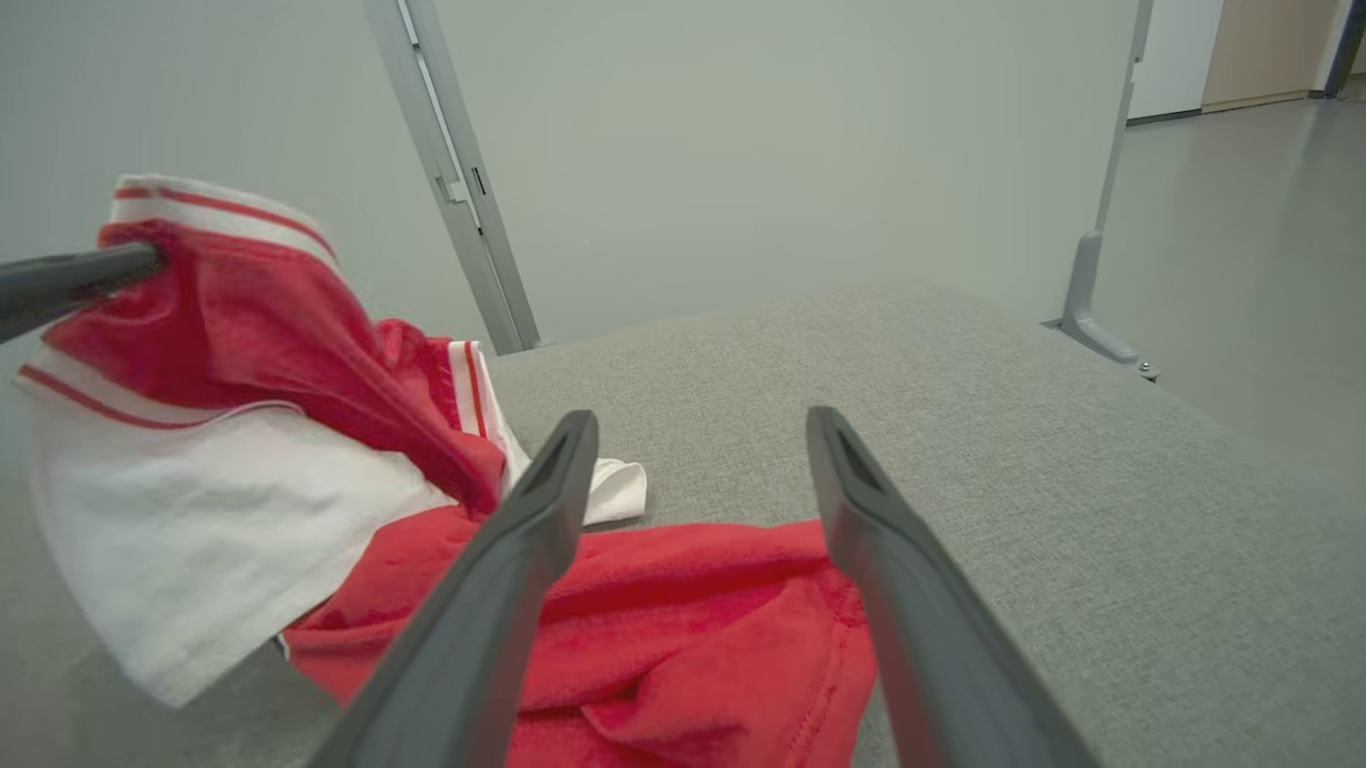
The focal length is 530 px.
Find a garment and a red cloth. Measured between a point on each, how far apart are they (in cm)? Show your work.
Garment: at (253, 422), depth ~ 19.8 cm
Red cloth: at (704, 668), depth ~ 16.4 cm
Offset in the image plane ~ 18.7 cm
Depth offset = 19.8 - 16.4 = 3.4 cm
Distance = sqrt(offset in the image plane**2 + depth offset**2) = sqrt(18.7**2 + 3.4**2) = 19.0 cm
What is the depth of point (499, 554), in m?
0.075
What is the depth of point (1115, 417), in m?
0.300
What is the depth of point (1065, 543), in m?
0.230
